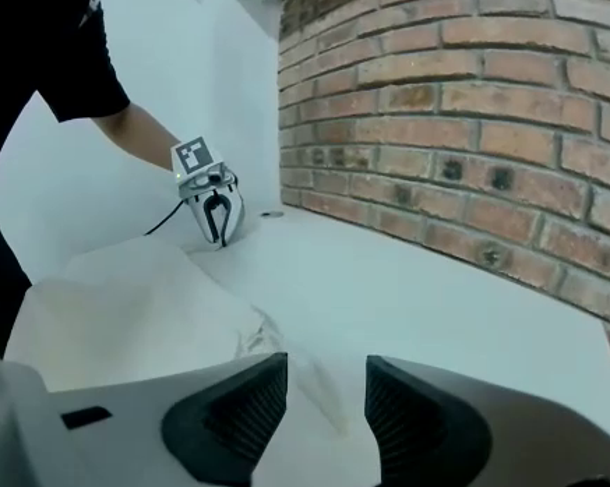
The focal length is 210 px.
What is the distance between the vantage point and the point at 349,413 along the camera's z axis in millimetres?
122

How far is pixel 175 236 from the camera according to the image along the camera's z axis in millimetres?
482

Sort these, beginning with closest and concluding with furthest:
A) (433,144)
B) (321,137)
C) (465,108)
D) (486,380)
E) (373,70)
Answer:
(486,380)
(465,108)
(433,144)
(373,70)
(321,137)

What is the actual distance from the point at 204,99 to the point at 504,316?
0.762 m

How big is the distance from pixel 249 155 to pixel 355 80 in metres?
0.359

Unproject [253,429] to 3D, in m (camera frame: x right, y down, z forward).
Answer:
(-0.022, 0.072, 0.065)

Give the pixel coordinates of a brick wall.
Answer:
[511, 115]

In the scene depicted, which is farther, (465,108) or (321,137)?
(321,137)

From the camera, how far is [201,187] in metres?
0.339

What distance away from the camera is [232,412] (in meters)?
0.055

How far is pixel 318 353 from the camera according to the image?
0.174 m

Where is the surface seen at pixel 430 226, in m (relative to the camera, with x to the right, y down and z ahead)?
(0.221, -0.032, 0.330)

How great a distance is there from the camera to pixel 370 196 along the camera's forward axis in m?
0.416

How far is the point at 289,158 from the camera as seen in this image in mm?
594

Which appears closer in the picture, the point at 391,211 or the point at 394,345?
the point at 394,345

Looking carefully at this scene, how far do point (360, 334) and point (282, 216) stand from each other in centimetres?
40.2

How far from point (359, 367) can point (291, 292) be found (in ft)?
0.424

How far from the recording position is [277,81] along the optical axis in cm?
55.0
